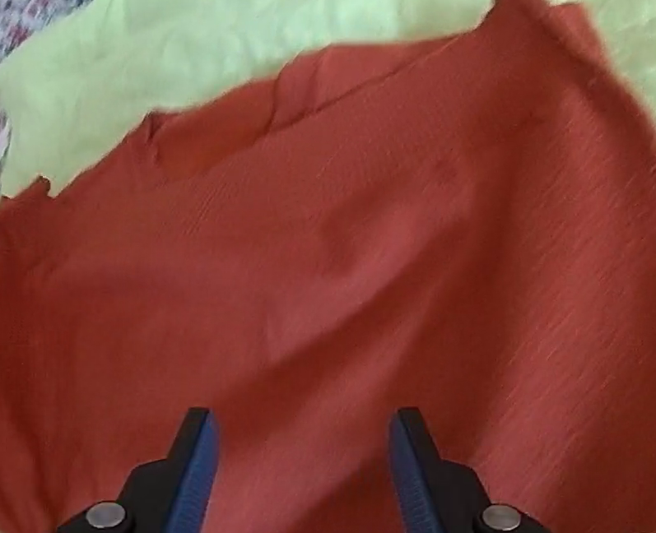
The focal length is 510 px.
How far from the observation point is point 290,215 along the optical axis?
238 millimetres

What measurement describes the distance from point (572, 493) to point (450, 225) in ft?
0.358

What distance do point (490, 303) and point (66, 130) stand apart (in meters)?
0.434

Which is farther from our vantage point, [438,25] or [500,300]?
[438,25]

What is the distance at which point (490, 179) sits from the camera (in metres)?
0.188

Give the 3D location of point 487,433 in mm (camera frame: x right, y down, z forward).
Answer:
(50, 52, 147)

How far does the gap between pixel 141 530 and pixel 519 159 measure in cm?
17.1

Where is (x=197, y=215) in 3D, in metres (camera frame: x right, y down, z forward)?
(-0.069, -0.027, 0.260)

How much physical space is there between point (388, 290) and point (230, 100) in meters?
0.169

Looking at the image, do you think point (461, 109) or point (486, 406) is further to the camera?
point (461, 109)

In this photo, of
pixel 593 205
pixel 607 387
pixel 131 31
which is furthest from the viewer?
pixel 131 31

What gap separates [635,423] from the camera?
0.384ft

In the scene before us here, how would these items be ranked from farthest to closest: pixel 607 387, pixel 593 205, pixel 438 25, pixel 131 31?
pixel 131 31
pixel 438 25
pixel 593 205
pixel 607 387

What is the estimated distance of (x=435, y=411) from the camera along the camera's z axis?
16.3 centimetres

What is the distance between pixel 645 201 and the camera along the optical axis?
0.136 m

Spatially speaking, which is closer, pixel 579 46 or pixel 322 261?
pixel 579 46

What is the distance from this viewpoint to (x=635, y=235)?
13.7cm

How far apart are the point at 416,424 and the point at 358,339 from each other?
90 mm

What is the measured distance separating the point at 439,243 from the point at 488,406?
67 mm

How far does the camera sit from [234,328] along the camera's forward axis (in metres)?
0.224

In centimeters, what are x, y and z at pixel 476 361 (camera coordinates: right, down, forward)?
(4.9, 3.1, 16.1)

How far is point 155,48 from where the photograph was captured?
366mm

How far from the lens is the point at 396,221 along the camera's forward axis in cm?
20.8
